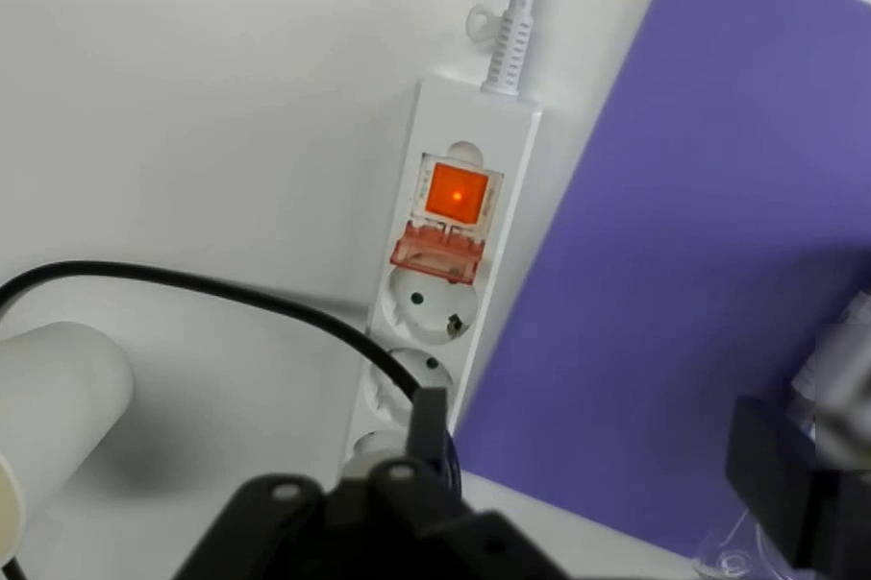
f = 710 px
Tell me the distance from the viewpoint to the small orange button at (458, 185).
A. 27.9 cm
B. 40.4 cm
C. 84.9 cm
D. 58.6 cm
A. 27.9 cm

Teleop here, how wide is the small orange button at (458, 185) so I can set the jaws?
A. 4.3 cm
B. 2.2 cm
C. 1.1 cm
B. 2.2 cm

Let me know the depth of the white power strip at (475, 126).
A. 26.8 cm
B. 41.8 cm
A. 26.8 cm

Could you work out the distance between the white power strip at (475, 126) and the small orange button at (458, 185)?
2.4 cm

